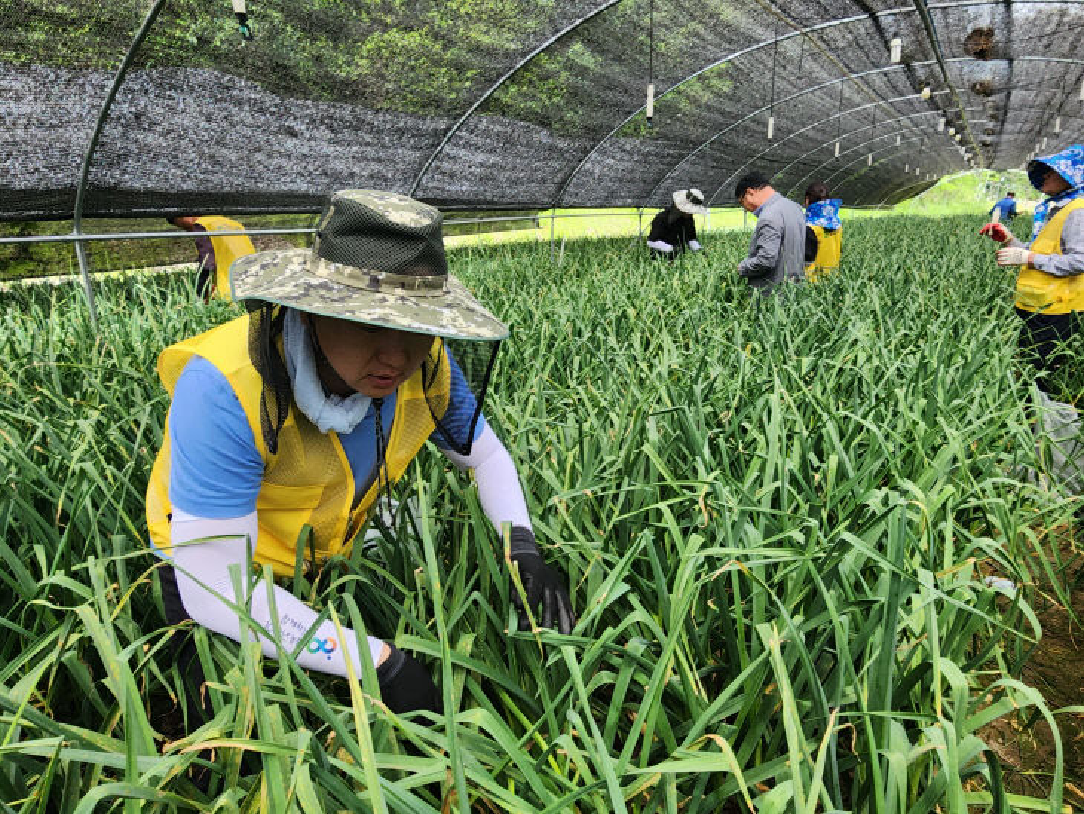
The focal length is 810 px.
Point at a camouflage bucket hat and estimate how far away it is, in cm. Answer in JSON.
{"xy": [370, 269], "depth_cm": 101.5}
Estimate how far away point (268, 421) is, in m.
1.036
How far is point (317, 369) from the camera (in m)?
1.080
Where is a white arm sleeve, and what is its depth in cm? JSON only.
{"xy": [219, 591], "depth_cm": 103.9}
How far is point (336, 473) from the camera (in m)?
1.195
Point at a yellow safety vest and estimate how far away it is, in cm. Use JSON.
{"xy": [299, 455], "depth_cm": 113.9}
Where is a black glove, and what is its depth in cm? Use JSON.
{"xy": [539, 585], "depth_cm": 118.7}
